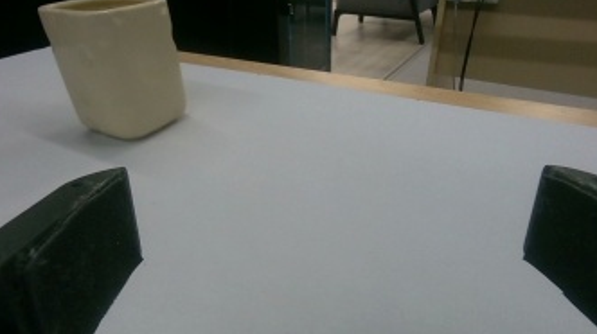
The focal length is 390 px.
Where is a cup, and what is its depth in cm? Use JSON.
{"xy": [108, 29], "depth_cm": 29.2}
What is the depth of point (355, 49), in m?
3.093
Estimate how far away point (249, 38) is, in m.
1.539
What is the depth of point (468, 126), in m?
0.356
